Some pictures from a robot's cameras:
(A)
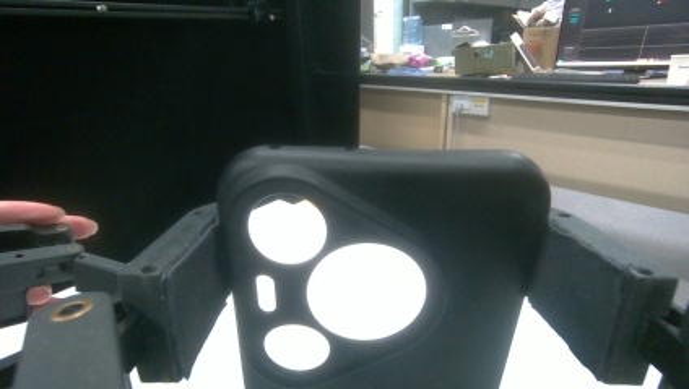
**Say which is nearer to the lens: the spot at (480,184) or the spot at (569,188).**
The spot at (480,184).

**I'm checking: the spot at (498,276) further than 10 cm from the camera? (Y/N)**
N.

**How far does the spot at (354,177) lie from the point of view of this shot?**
About 7.9 cm.

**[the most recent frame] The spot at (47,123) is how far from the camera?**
About 94.4 cm.

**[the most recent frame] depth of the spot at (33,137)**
About 92.7 cm.

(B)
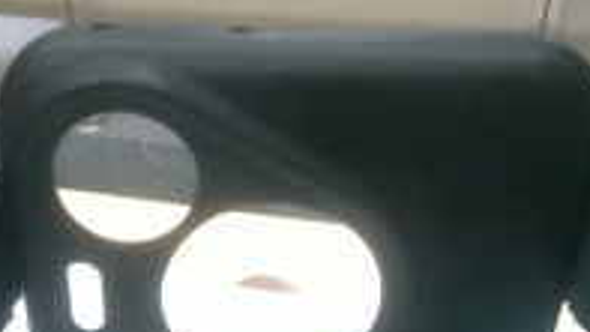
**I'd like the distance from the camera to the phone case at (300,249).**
About 44.4 cm.

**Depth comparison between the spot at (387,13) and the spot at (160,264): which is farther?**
The spot at (387,13).

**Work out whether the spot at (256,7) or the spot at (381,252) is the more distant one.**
The spot at (256,7).

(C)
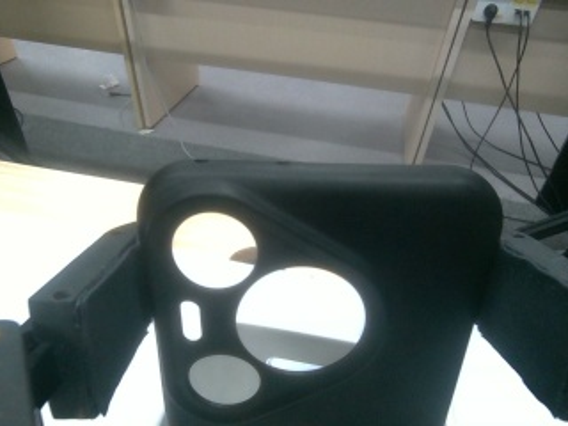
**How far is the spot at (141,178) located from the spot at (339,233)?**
About 151.6 cm.

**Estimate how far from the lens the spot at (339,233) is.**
About 8.2 cm.

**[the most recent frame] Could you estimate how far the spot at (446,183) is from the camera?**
About 8.0 cm.

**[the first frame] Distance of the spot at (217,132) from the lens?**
About 133.1 cm.

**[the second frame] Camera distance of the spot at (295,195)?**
About 8.3 cm.

